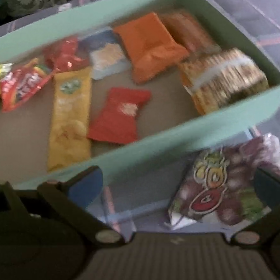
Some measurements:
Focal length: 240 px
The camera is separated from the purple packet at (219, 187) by 0.171 meters.
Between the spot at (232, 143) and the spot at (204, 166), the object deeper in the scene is the spot at (232, 143).
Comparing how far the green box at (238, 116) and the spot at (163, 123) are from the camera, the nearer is the green box at (238, 116).
